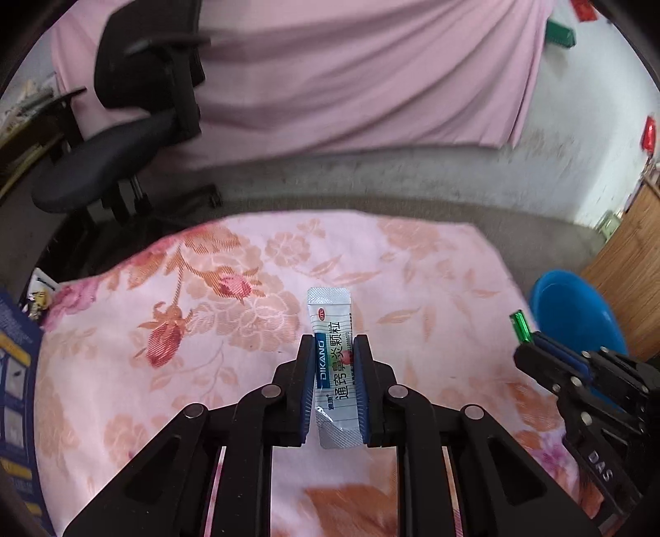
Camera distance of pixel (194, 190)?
0.889 meters
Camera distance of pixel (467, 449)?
0.050 meters
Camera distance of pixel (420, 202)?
1.080 meters
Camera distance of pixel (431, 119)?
0.725 meters
